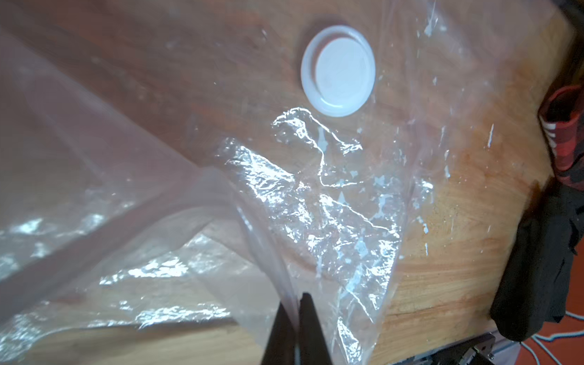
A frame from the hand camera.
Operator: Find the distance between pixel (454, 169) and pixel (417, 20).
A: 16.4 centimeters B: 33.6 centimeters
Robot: A: 16.4 centimeters
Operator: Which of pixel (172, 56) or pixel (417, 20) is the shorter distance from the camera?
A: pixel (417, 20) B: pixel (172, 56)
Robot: B: pixel (172, 56)
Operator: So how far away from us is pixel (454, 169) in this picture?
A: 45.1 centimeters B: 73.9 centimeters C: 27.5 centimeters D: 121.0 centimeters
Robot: C: 27.5 centimeters
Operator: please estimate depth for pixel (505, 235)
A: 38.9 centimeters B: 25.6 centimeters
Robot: A: 38.9 centimeters
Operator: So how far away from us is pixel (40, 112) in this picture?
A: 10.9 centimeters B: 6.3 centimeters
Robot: A: 10.9 centimeters
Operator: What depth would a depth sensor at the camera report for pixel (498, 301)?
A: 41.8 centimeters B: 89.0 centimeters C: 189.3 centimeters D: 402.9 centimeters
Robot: A: 41.8 centimeters
